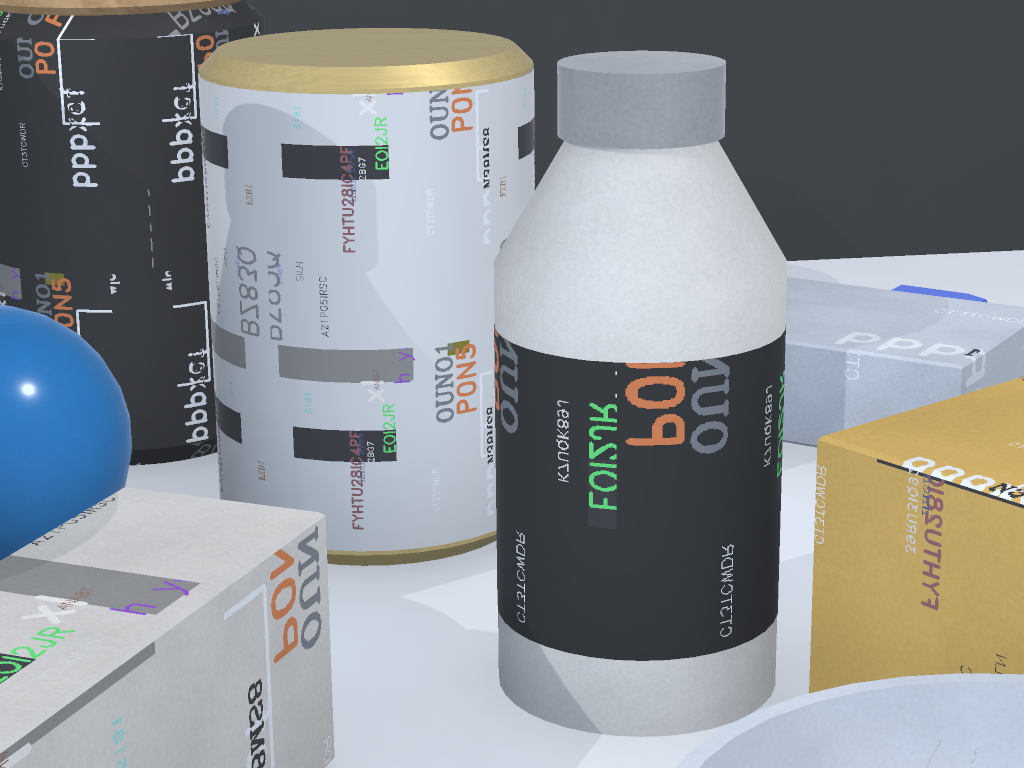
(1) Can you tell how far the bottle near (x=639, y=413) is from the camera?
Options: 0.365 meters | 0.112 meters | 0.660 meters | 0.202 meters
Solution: 0.365 meters
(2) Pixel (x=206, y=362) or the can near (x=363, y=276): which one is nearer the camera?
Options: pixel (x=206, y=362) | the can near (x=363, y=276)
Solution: the can near (x=363, y=276)
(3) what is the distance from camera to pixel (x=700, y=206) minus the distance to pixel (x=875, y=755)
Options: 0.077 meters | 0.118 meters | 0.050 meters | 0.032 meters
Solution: 0.050 meters
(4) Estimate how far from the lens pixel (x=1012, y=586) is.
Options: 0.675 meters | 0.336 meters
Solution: 0.336 meters
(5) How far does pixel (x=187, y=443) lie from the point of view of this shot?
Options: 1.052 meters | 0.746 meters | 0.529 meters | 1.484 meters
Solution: 0.529 meters
